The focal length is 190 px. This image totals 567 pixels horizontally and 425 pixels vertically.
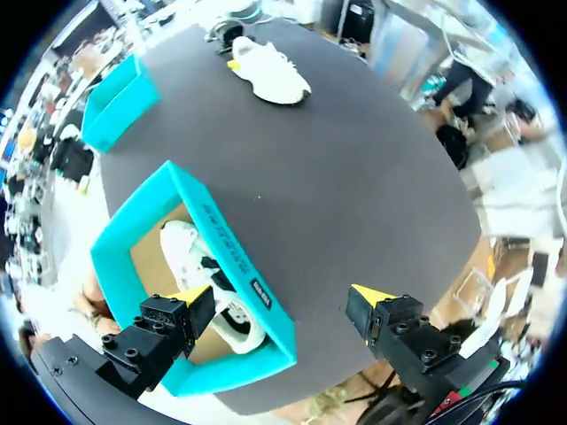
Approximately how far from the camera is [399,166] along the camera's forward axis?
1.275ft

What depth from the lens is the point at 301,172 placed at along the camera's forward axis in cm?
39.2

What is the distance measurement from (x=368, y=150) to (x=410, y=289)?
35.4 centimetres

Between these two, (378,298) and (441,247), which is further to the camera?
(441,247)

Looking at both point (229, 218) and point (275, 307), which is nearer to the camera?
point (275, 307)

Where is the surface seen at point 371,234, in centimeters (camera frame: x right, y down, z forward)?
(19.2, 3.7, 37.0)

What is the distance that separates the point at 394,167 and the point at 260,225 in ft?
1.137

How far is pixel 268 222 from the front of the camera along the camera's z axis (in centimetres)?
38.0

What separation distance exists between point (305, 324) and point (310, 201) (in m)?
0.263

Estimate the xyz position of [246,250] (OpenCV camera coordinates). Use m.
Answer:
(-0.072, 0.068, 0.373)

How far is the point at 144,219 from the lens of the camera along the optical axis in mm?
331

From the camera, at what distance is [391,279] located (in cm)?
35.6

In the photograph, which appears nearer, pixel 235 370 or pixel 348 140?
pixel 235 370

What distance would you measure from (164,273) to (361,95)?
69.9 cm

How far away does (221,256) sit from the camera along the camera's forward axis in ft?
0.794

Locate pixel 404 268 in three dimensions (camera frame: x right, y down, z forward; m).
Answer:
(0.284, 0.120, 0.357)

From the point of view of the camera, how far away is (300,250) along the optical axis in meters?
0.371

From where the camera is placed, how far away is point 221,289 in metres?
0.271

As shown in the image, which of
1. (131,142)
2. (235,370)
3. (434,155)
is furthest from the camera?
(131,142)

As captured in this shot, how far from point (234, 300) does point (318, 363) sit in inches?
10.65

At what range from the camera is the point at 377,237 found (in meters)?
0.369

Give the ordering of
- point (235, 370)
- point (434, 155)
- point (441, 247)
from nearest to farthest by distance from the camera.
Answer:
point (235, 370), point (441, 247), point (434, 155)

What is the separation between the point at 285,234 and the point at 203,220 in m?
0.172
